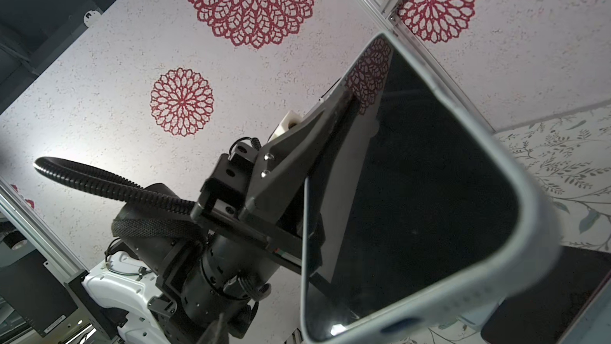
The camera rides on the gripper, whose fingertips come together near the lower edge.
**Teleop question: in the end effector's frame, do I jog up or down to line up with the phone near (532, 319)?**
Move the gripper down.

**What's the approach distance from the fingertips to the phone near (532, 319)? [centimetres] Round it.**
That'd be 14 cm.

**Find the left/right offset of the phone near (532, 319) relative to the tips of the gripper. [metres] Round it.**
It's 0.28 m to the right.

